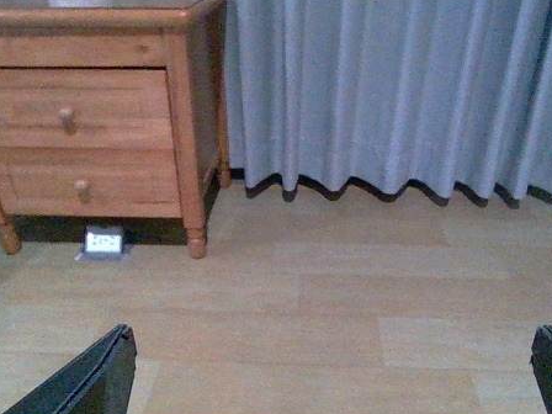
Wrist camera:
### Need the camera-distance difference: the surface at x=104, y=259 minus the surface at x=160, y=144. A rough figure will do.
It's 15 cm deeper.

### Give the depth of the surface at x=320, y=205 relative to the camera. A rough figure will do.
130 cm from the camera.

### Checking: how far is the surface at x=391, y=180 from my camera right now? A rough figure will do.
It's about 124 cm away.

